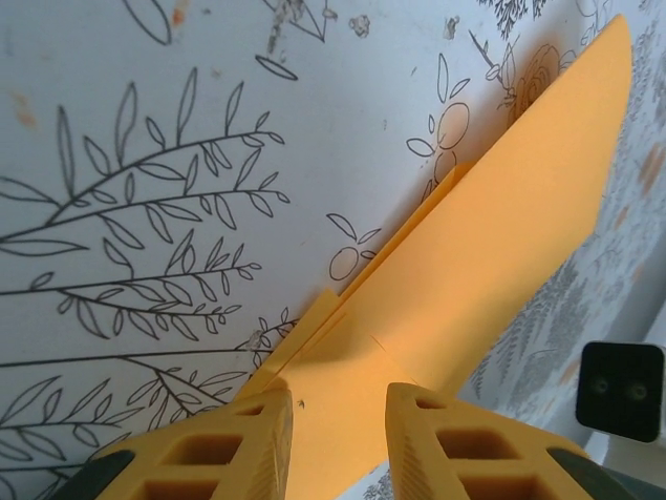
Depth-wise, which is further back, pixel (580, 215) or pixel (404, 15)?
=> pixel (580, 215)
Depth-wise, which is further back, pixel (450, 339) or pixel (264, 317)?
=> pixel (450, 339)
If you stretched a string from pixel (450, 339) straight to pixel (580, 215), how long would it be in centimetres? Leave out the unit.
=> 9.0
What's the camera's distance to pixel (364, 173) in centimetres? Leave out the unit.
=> 8.2
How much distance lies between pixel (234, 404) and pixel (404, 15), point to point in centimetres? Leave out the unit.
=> 7.9
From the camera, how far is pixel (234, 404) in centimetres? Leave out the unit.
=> 8.0
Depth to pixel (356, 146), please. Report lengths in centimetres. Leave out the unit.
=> 7.7
